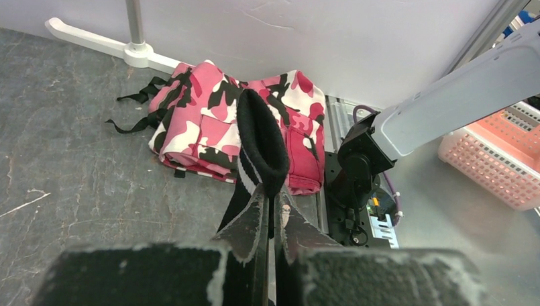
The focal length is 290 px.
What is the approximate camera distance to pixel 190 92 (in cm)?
50.7

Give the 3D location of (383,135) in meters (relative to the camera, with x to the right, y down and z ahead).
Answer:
(0.145, -0.023, 0.366)

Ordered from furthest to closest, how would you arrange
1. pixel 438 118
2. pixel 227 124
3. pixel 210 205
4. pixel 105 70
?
pixel 105 70
pixel 227 124
pixel 210 205
pixel 438 118

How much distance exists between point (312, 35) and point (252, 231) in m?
0.60

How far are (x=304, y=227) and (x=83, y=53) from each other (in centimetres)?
66.9

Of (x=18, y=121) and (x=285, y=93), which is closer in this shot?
(x=18, y=121)

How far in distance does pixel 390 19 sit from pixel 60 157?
24.84 inches

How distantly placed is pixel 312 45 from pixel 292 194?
1.126 ft

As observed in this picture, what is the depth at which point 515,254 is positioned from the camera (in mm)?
508

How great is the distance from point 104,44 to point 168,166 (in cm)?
33.8

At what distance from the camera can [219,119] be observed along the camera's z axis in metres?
0.51

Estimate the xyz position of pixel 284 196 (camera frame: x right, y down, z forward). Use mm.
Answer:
(6, 18, 120)

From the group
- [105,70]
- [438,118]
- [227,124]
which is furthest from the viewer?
[105,70]

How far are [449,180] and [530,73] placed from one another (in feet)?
1.32

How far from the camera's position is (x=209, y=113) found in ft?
1.65

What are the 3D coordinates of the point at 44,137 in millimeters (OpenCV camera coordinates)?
(-330, -22, 428)

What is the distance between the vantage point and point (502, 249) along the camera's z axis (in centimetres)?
50.8

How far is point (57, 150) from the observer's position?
16.52 inches

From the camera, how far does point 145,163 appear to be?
17.46 inches

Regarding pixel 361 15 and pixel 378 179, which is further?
pixel 361 15

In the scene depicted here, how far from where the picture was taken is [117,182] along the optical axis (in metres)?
0.41

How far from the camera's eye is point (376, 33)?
23.64 inches
